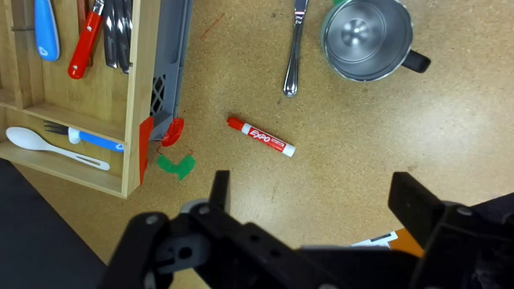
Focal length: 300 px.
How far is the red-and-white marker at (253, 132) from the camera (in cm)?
50.4
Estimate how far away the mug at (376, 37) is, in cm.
35.9
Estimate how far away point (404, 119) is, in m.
0.447
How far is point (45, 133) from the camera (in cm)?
42.0
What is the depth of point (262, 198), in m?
0.575
